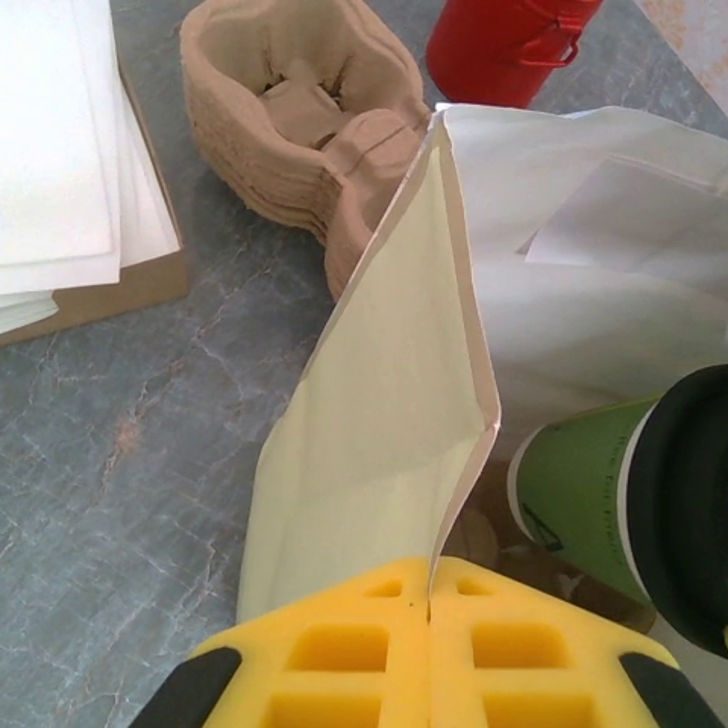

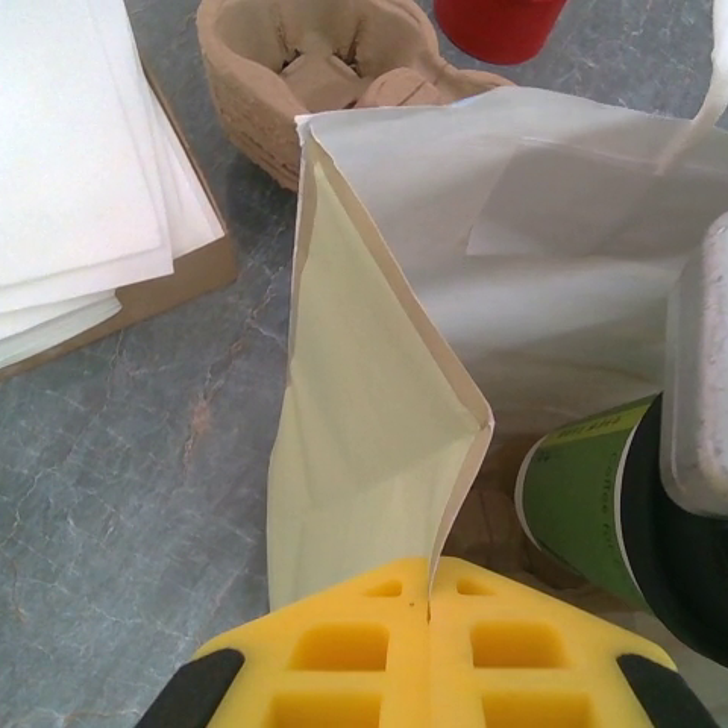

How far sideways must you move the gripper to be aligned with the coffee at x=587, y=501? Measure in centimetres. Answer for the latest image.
right 5.1 cm

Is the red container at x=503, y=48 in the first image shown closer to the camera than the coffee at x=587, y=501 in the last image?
no

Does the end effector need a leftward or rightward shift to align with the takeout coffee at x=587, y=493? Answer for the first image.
right

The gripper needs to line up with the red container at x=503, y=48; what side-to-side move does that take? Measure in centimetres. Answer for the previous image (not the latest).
right 4.8 cm

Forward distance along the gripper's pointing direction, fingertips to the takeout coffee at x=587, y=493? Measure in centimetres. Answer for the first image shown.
9.3 cm

